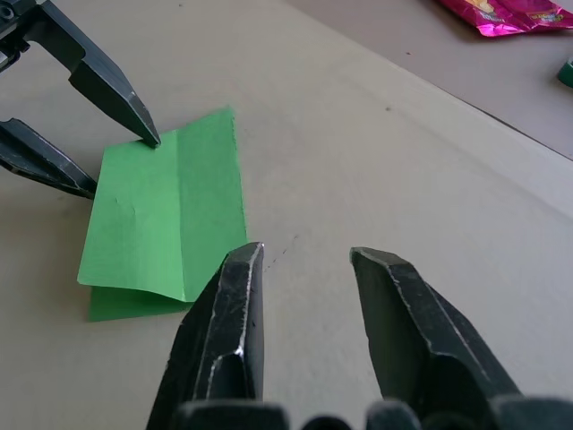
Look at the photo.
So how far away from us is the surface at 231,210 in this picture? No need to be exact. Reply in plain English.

From the lens, the surface at 231,210 is about 18 cm away.

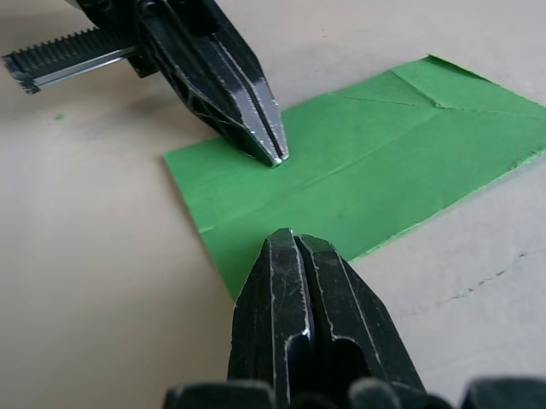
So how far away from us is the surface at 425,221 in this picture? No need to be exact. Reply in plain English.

From the lens, the surface at 425,221 is about 11 cm away.

